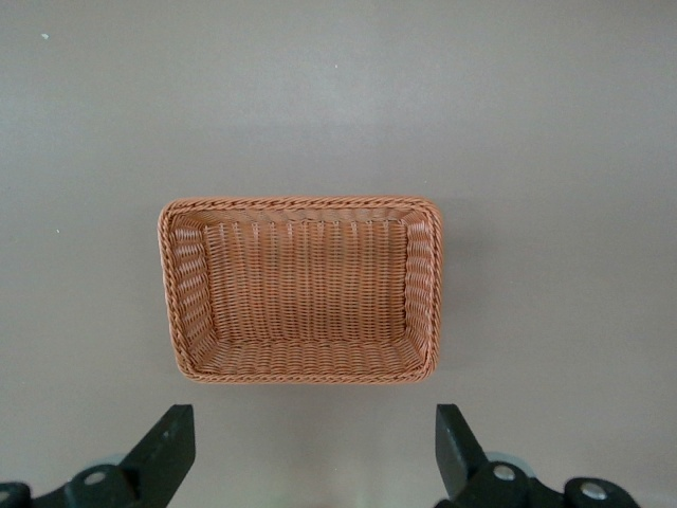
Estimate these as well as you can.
**Tell me the sideways offset of the brown basket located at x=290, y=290 relative to the end effector. A rough figure will do. Reply in plain English.**
0.06 meters left.

**How far must the jaws travel forward to reach the level of the brown basket? A rough figure will do. Reply in plain English.**
Roughly 0.40 meters ahead of the tips.

